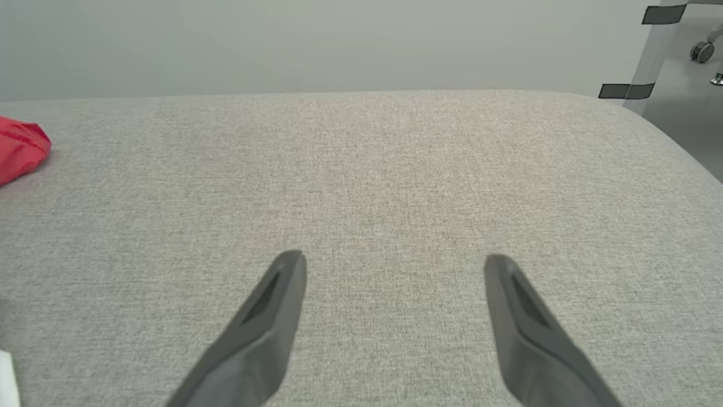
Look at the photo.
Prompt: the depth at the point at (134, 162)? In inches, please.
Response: 11.5

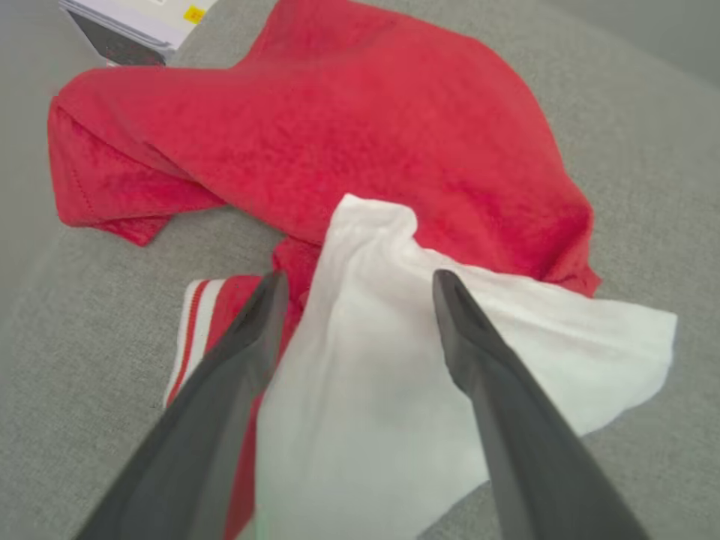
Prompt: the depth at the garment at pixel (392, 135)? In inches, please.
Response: 5.6

